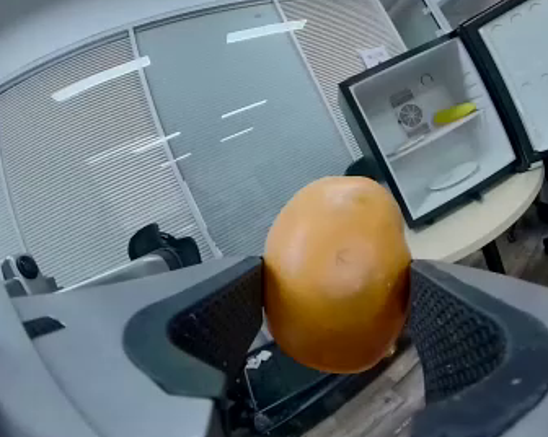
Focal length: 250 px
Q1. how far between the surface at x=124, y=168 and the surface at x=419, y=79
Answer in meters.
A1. 1.60 meters

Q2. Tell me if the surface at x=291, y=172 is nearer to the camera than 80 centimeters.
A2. no

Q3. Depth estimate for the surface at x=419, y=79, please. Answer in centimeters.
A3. 66 centimeters

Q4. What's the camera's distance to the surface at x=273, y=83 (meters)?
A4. 1.53 meters

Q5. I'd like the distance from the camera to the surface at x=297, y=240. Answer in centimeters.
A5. 10 centimeters

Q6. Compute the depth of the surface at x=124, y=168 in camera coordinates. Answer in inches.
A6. 55 inches

